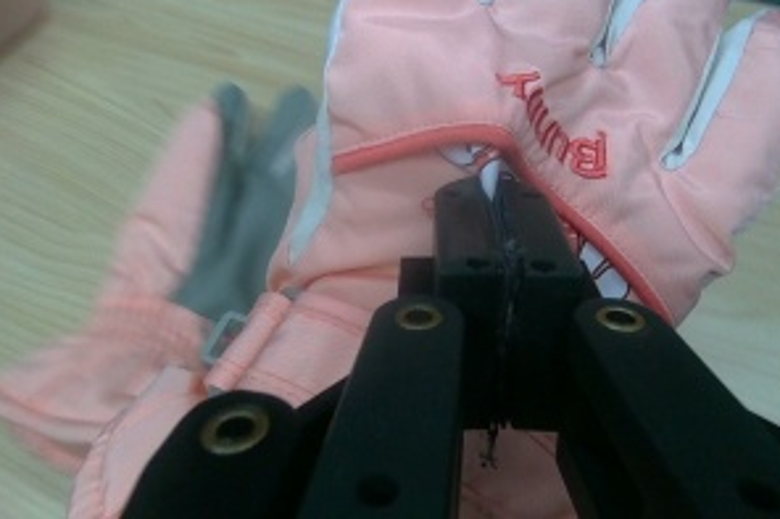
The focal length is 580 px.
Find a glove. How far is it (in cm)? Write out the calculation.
Position in the image: (214, 201)
Endpoints: (39, 455), (303, 93)
Apparent size = sqrt((303 - 39)^2 + (455 - 93)^2) = 448 px
Actual size ≈ 20.8 cm
Depth = focal length * actual size / apparent size = 580 * 20.8 / 448 = 26.9 cm
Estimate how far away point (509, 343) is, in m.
0.080
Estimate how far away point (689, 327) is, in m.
0.273
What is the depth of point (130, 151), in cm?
34.5
